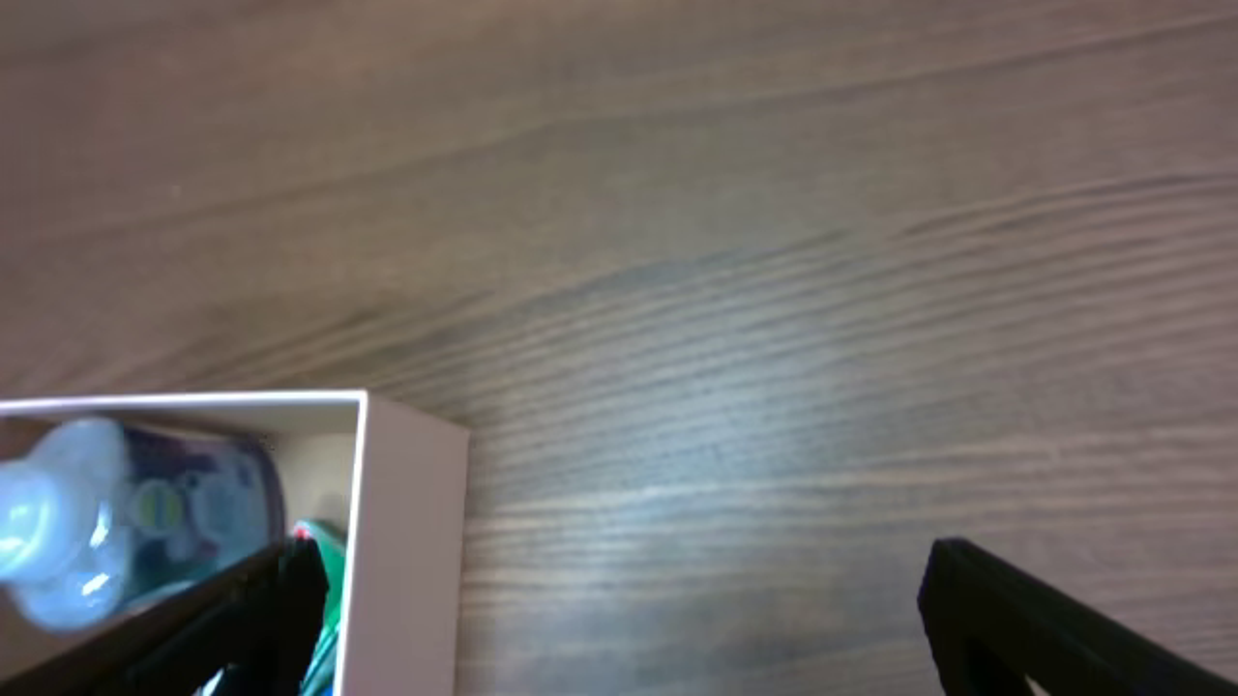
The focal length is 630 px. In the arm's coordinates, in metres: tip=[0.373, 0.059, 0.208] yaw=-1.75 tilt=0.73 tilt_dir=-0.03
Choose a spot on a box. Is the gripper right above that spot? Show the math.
Box: at (372, 461)
Spot straight below the gripper: (676, 545)
Error right in the image ~ -0.109 m
Error up in the image ~ 0.031 m
Image right, in the arm's axes = (cos(yaw), sin(yaw)) = (cos(-1.75), sin(-1.75)) = (-0.178, -0.984)
Image up, in the arm's axes = (-sin(yaw), cos(yaw)) = (0.984, -0.178)
Move = error right * image right + error up * image up = -0.109 * (-0.178, -0.984) + 0.031 * (0.984, -0.178) = (0.050, 0.102) m
Goal = tip + move = (0.373, 0.059) + (0.050, 0.102) = (0.423, 0.161) m
Length of the move = sqrt(0.050**2 + 0.102**2) = 0.114 m
Lined up (within 0.02 m)? 0.114 >= 0.02, so no
